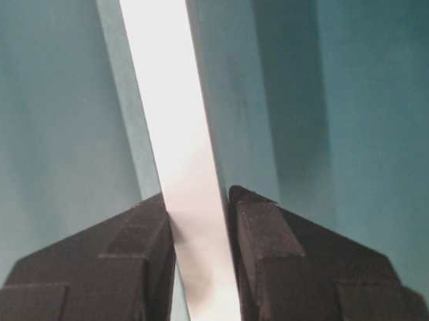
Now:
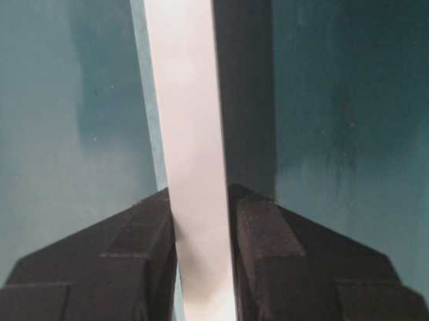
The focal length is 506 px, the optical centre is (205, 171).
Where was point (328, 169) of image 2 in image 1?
[230, 110]
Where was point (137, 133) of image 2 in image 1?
[111, 97]
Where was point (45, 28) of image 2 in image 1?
[52, 37]
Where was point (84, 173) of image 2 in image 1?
[81, 126]
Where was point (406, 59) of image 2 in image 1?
[264, 37]
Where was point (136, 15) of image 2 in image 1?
[104, 25]
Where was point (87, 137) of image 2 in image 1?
[81, 102]
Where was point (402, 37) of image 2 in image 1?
[259, 24]
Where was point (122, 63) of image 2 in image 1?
[98, 54]
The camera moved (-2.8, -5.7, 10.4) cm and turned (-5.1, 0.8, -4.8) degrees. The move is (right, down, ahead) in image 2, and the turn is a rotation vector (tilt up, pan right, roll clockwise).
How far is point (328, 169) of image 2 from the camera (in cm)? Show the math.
Match in image 1: (230, 110)
Lens distortion: small
With the camera's turn undone = (230, 110) rotated by (5.1, -0.8, 4.8) degrees = (230, 66)
Disparity in y = 66 − 169 = -103 px
Pixels from centre = 66 − 171 = -105 px
Depth = (focal length × move down − pixels from centre × move ahead) ÷ disparity = (506 × (-5.7) − (-105) × 10.4) ÷ (-103) = (-2884.2 − (-1092)) ÷ (-103) = -1792.2 ÷ (-103) = 17.4 cm
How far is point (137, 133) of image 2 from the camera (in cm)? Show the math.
Match in image 1: (111, 97)
Lens distortion: small
With the camera's turn undone = (111, 97) rotated by (5.1, -0.8, 4.8) degrees = (110, 42)
Disparity in y = 42 − 133 = -91 px
Pixels from centre = 42 − 171 = -129 px
Depth = (focal length × move down − pixels from centre × move ahead) ÷ disparity = (506 × (-5.7) − (-129) × 10.4) ÷ (-91) = (-2884.2 − (-1341.6)) ÷ (-91) = -1542.6 ÷ (-91) = 17.0 cm
